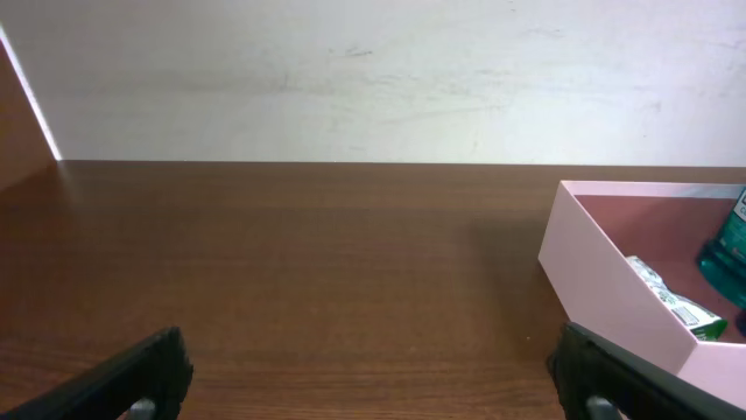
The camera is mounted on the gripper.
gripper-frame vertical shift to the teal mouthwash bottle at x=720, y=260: 4.8 inches down
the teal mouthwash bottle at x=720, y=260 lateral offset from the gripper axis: 12.7 inches right
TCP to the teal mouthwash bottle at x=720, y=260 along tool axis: 8.8 inches
